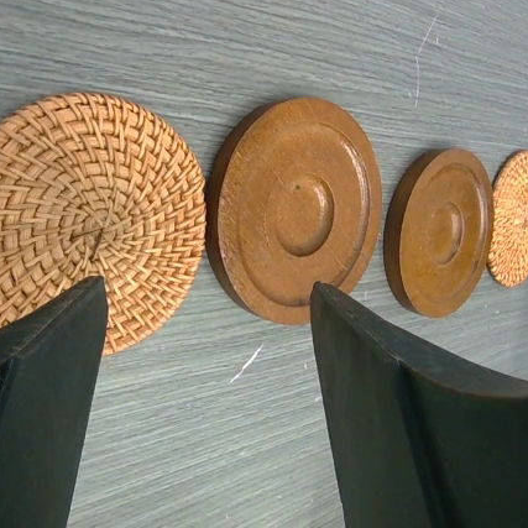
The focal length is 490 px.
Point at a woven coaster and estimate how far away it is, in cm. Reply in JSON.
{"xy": [80, 187], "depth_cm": 17.3}
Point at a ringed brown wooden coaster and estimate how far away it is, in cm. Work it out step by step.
Location: (294, 182)
Edges: (293, 99), (293, 323)
Span in pixels = 323 − 99 = 224 px
Physical span ≈ 10.6 cm
Depth = focal length × physical span / span in pixels = 490 × 10.6 / 224 = 23.2 cm
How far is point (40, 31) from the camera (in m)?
0.163
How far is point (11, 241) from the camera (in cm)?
16.2
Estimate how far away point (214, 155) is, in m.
0.210
